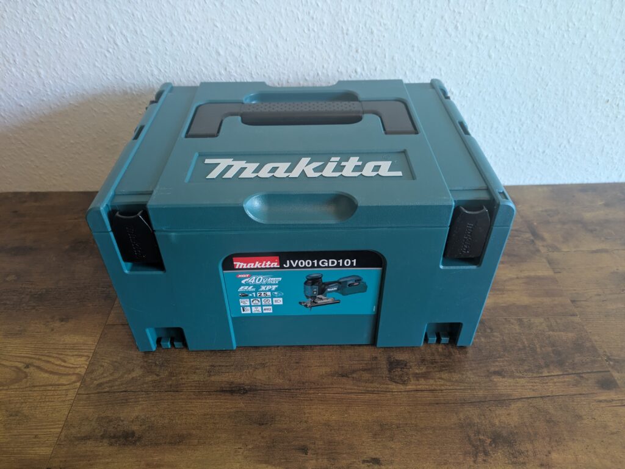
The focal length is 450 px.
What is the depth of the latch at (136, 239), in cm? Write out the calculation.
Edges: (110, 211), (162, 270)
Actual span ≈ 7.6 cm
Span in pixels = sqrt((162 - 110)^2 + (270 - 211)^2) = 79 px
Depth = focal length * actual span / span in pixels = 450 * 7.6 / 79 = 43.3 cm
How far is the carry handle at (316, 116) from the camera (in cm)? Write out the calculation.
Edges: (191, 120), (412, 116)
Actual span ≈ 26.8 cm
Span in pixels = sqrt((412 - 191)^2 + (120 - 116)^2) = 221 px
Depth = focal length * actual span / span in pixels = 450 * 26.8 / 221 = 54.6 cm
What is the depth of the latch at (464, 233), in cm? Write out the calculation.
Edges: (481, 206), (469, 260)
Actual span ≈ 5.5 cm
Span in pixels = sqrt((481 - 469)^2 + (260 - 206)^2) = 55 px
Depth = focal length * actual span / span in pixels = 450 * 5.5 / 55 = 45.0 cm
